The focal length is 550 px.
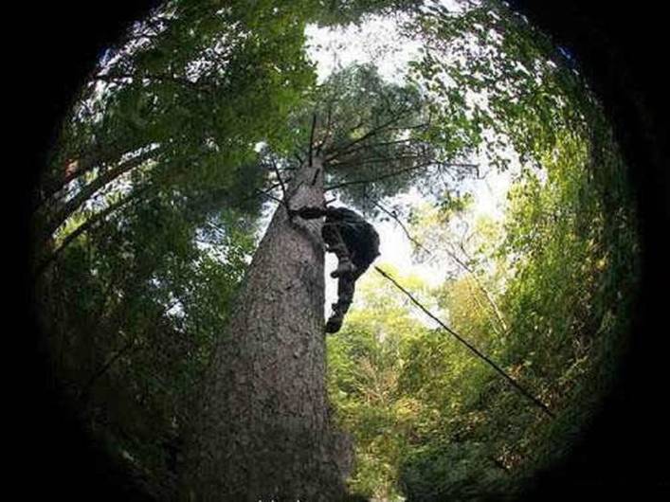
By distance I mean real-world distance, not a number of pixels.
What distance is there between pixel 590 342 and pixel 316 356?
7.68ft

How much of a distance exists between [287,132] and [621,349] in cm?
393

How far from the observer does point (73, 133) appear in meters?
4.36

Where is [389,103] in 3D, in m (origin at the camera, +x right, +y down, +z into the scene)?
(0.91, -2.44, 9.03)

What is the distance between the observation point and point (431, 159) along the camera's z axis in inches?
386

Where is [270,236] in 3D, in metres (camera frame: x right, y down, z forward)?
(-0.78, -0.18, 6.58)

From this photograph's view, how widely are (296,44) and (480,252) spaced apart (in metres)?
5.81

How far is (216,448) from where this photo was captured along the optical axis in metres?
3.82

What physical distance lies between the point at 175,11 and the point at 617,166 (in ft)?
10.8

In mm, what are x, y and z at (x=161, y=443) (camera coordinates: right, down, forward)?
(-1720, 1912, 5402)

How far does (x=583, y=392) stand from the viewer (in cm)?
354

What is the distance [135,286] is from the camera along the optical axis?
6221mm

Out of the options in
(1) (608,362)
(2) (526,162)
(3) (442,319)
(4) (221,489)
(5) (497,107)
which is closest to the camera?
(1) (608,362)

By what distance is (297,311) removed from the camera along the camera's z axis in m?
5.30

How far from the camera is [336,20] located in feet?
27.4

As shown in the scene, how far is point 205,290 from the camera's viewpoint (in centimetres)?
764

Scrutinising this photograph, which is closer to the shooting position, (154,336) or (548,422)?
(548,422)

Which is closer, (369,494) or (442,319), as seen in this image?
(369,494)

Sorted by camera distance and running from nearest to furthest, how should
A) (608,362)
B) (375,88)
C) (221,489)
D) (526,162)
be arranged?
(608,362)
(221,489)
(526,162)
(375,88)

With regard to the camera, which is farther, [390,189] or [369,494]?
[390,189]

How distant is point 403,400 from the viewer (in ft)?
28.6

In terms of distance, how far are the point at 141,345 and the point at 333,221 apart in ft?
8.39

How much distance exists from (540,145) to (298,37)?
275 cm
